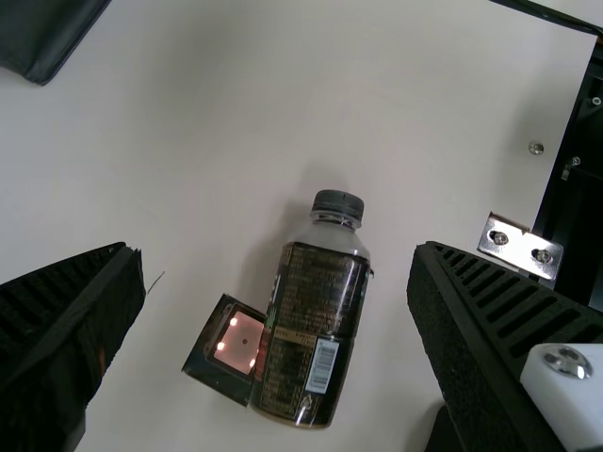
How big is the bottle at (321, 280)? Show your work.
Real span: about 15.9 cm
Endpoints: (288, 423), (342, 192)
Span in the image = sqrt((342 - 288)^2 + (423 - 192)^2) = 237 px
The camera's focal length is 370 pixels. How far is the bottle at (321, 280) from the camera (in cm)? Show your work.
Distance = focal length * real span / span in the image = 370 * 15.9 / 237 = 24.8 cm
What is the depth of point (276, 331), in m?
0.24
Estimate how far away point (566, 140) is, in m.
0.34
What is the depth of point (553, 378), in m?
0.06
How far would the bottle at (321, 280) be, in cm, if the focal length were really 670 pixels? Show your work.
Distance = focal length * real span / span in the image = 670 * 15.9 / 237 = 44.9 cm
